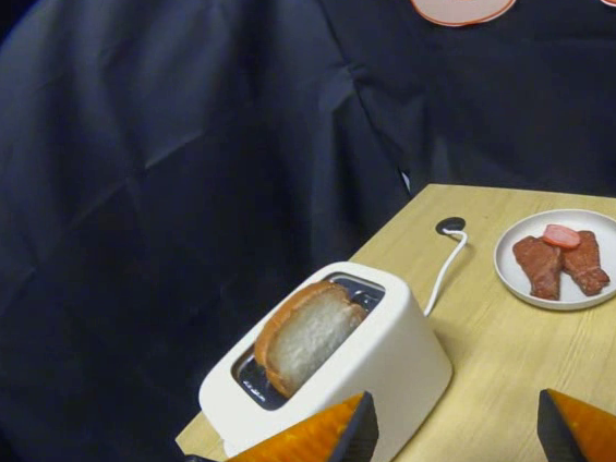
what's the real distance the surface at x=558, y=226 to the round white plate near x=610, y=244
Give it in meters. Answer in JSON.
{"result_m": 0.086}

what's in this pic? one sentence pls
A white toaster with bread in it sits on a light wood table near a plate of what look like two drumsticks, with dark cloth hanging behind.

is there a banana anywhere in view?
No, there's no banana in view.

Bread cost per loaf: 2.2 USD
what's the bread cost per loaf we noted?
2.2 USD per loaf

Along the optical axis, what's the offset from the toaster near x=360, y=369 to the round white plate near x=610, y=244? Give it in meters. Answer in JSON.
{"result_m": 0.127}

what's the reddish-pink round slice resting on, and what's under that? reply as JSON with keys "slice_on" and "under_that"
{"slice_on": "brown meat pieces", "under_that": "white plate"}

